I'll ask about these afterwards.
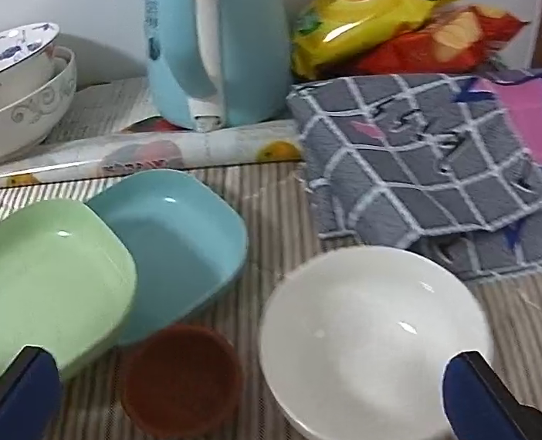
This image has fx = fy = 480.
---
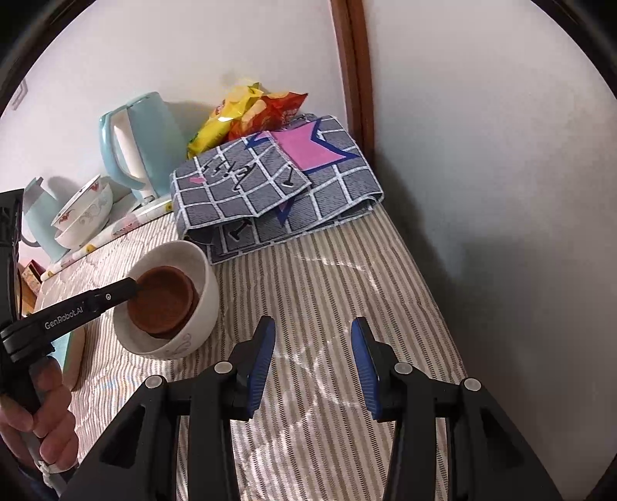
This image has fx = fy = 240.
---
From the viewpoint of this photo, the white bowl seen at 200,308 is 16.7 centimetres away.
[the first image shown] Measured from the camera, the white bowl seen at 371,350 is 26.9 centimetres away.
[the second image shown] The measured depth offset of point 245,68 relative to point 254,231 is 7.3 centimetres.
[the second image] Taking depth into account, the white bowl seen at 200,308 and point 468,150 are 33.2 centimetres apart.
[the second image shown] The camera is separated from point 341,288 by 22.7 centimetres.
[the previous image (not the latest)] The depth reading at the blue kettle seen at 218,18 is 36.6 centimetres.
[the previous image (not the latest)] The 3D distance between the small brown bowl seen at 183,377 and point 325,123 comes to 20.4 centimetres.
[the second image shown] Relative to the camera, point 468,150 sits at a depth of 22.2 centimetres.
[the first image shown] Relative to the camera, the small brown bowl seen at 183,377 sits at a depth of 26.7 centimetres.
